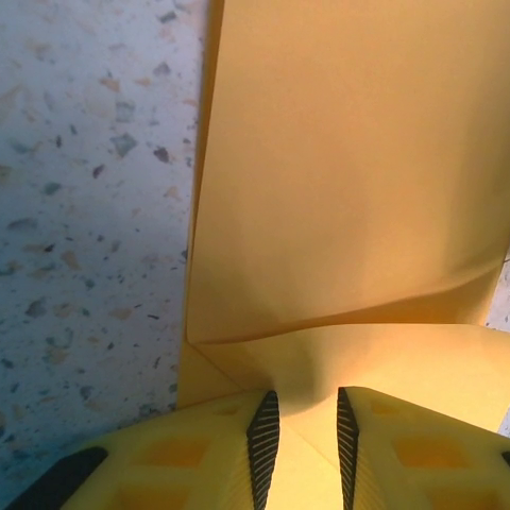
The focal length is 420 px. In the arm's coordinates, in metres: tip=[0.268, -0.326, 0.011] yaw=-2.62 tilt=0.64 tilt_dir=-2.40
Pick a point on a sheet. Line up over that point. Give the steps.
Sheet: pixel (381, 160)
Going straight down, the gripper lands at: (295, 400)
Offset right in the picture ≈ 0.022 m
Offset up in the picture ≈ 0.053 m
Picture right, in the arm's axes = (cos(yaw), sin(yaw)) = (cos(-2.62), sin(-2.62)) = (-0.867, -0.498)
Picture up, in the arm's axes = (-sin(yaw), cos(yaw)) = (0.498, -0.867)
Move = offset right × picture right + offset up × picture up = 0.022 × (-0.867, -0.498) + 0.053 × (0.498, -0.867) = (0.007, -0.057) m
Target = tip + move = (0.268, -0.326) + (0.007, -0.057) = (0.275, -0.383) m
Length of the move = √(0.007² + (-0.057)²) = 0.057 m
Lined up already (within 0.02 m)? 0.057 ≥ 0.02, so no
